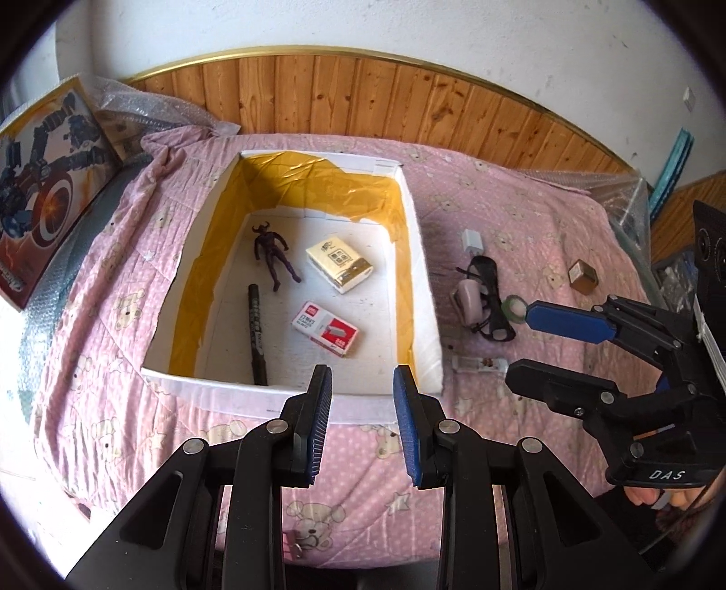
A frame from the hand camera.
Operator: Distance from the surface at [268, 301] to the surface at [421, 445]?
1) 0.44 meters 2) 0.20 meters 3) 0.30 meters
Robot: 3)
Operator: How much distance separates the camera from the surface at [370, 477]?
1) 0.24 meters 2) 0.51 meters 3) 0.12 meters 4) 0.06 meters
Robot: 1)
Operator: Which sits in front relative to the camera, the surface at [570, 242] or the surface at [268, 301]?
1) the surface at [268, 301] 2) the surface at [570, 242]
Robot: 1)
